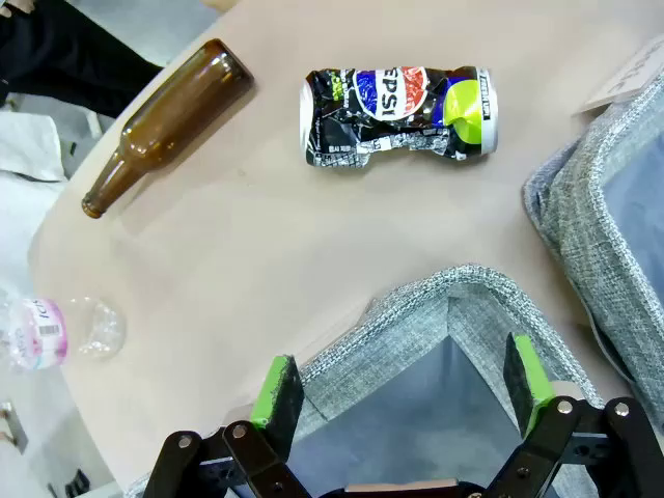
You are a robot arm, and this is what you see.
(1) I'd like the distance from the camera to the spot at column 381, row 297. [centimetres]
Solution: Approx. 24.7 cm
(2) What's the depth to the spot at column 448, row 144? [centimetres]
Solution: Approx. 21.2 cm
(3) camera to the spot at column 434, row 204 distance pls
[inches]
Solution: Approx. 9.5 in
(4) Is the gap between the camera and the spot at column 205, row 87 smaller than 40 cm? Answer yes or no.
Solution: Yes
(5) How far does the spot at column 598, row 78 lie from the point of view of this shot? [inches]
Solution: Approx. 8.4 in
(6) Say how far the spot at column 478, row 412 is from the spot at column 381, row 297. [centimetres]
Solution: Approx. 10.0 cm
